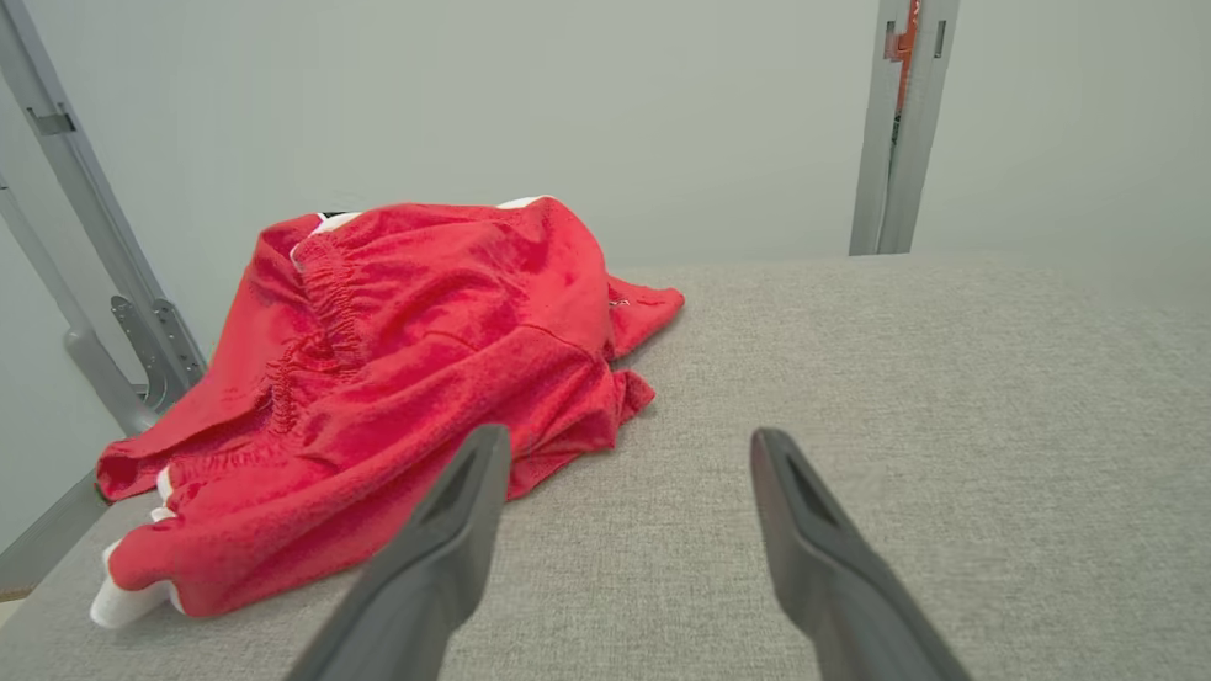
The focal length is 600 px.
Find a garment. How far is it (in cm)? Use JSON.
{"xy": [398, 372], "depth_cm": 23.9}
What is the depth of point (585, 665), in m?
0.196
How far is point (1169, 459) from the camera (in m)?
0.234
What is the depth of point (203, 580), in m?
0.212
